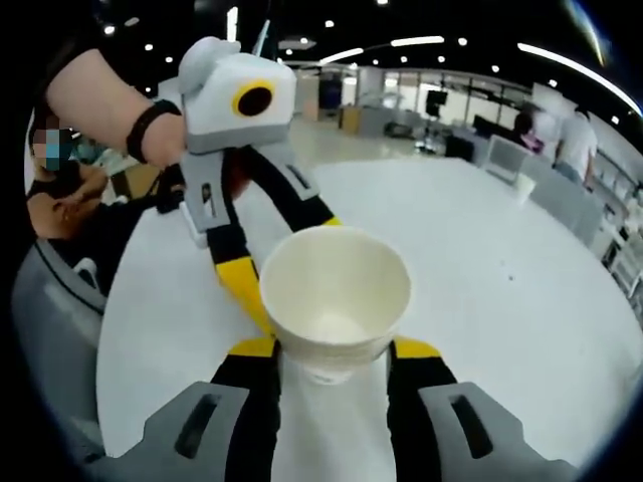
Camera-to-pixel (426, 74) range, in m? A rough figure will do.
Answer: 3.4 m.
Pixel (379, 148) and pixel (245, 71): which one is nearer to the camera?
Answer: Pixel (245, 71).
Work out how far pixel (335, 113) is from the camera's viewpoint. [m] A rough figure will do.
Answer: 4.6 m.
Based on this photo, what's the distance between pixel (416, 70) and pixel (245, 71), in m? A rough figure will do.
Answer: 5.7 m.
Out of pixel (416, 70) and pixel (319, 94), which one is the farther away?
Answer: Pixel (319, 94).
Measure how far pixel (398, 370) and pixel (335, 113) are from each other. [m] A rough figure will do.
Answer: 5.7 m.
